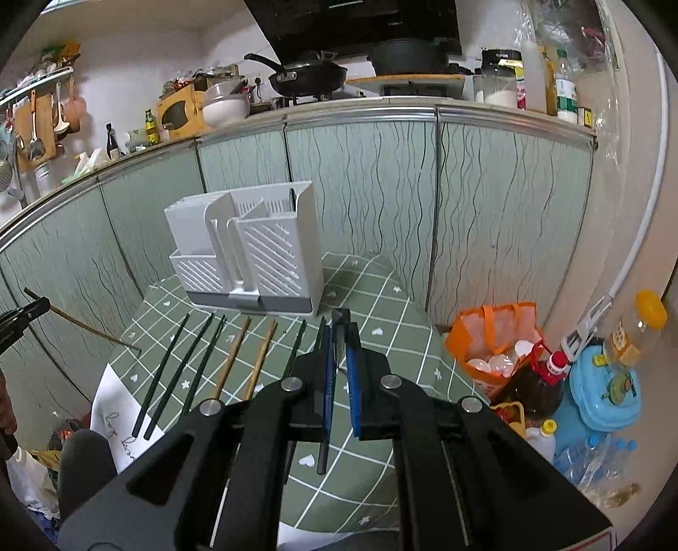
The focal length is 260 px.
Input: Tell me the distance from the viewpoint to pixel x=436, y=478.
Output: roughly 4.2 centimetres
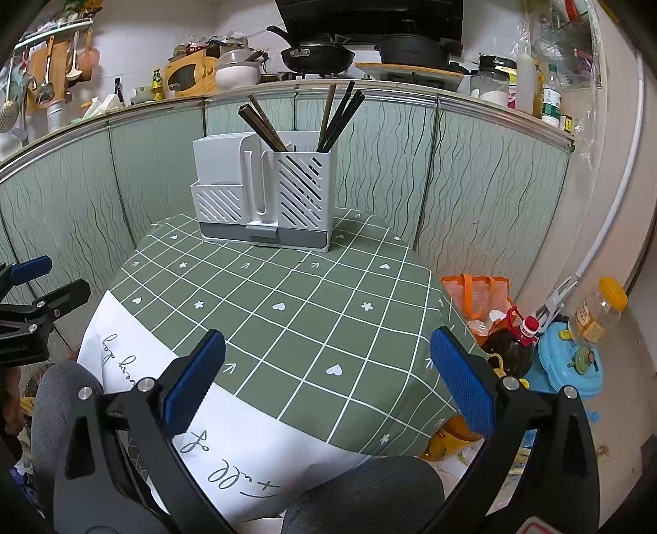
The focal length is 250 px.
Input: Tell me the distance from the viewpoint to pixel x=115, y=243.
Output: roughly 65.6 centimetres
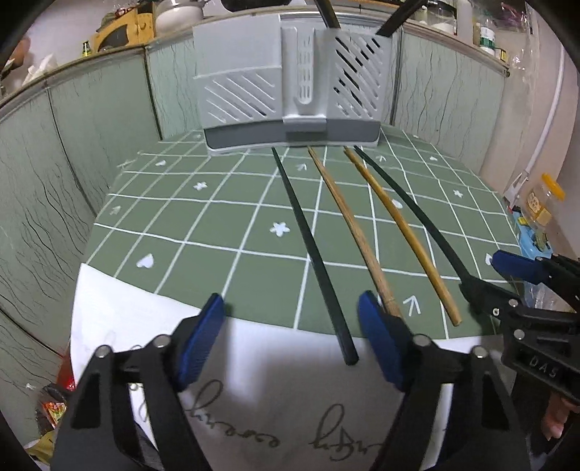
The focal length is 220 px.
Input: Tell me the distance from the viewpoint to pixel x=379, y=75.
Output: roughly 20.2 centimetres
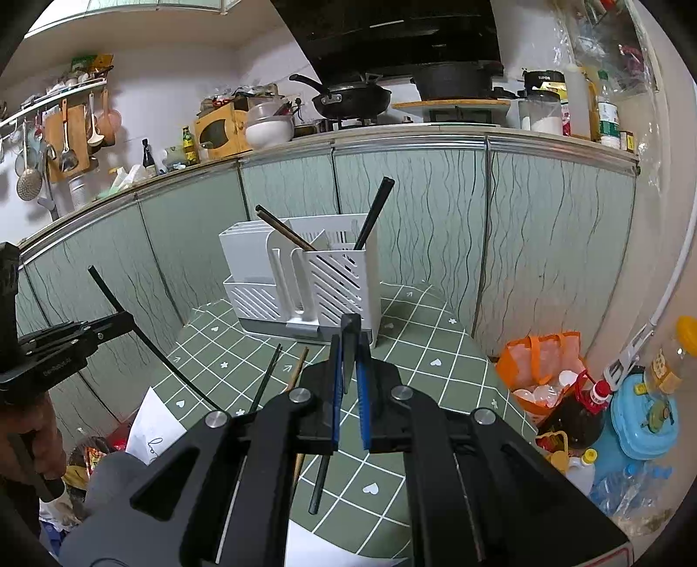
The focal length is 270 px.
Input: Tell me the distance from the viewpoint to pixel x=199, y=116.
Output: roughly 115.4 centimetres
